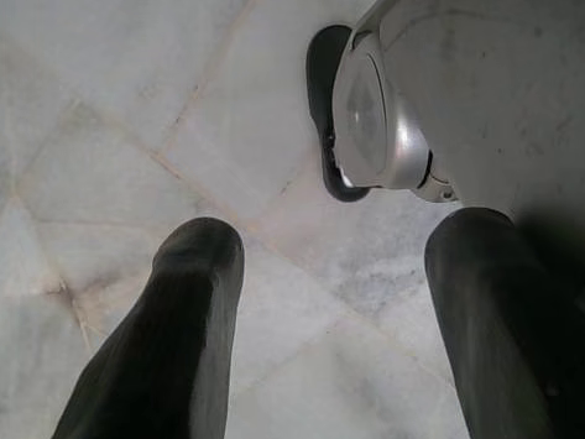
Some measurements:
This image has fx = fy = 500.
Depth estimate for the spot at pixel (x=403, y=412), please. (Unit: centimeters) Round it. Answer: 68 cm
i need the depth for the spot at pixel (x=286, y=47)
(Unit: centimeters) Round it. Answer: 54 cm
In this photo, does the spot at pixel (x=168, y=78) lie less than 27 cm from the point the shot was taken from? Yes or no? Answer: No
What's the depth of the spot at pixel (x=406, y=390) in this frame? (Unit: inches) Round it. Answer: 26 in
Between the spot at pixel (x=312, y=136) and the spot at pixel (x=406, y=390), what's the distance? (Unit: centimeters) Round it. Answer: 36 cm
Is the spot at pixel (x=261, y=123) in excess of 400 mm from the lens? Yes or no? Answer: Yes
